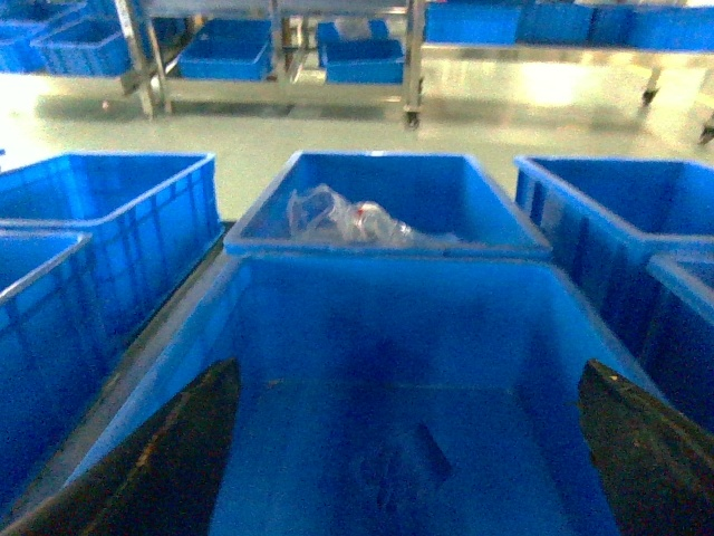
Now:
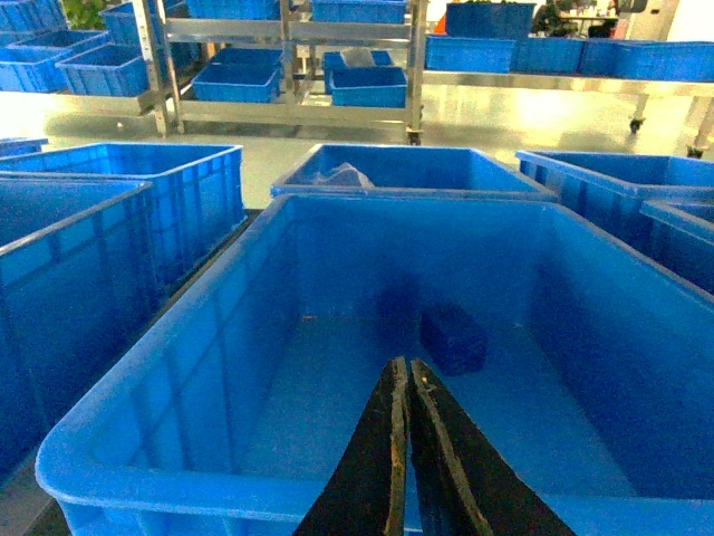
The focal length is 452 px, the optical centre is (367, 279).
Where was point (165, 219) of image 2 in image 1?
[116, 264]
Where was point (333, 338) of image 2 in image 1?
[297, 414]
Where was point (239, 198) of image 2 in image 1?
[213, 211]
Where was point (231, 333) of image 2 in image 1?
hidden
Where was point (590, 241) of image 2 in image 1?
[587, 336]
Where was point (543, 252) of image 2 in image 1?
[535, 320]
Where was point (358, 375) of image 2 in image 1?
[321, 470]
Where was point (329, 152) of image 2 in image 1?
[309, 162]
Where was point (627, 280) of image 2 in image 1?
hidden
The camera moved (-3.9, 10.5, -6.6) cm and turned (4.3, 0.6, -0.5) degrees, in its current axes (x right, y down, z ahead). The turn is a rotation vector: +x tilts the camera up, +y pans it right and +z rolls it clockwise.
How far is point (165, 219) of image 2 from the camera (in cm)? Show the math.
Match in image 1: (116, 264)
Lens distortion: small
With the camera's turn undone = (116, 264) rotated by (-4.3, -0.6, 0.5) degrees = (110, 296)
Shift in y = 296 - 219 = 77 px
Pixels from centre = 296 - 279 = 17 px
Depth = (focal length * move down - pixels from centre * move ahead) / shift = (452 * 10.5 - 17 * (-6.6)) / 77 = (4746 - (-112.2)) / 77 = 4858.2 / 77 = 63.1 cm
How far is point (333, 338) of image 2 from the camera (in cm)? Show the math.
Match in image 1: (297, 414)
Lens distortion: small
With the camera's turn undone = (297, 414) rotated by (-4.3, -0.6, 0.5) degrees = (289, 451)
Shift in y = 451 - 338 = 113 px
Pixels from centre = 451 - 279 = 172 px
Depth = (focal length * move down - pixels from centre * move ahead) / shift = (452 * 10.5 - 172 * (-6.6)) / 113 = (4746 - (-1135.2)) / 113 = 5881.2 / 113 = 52.0 cm
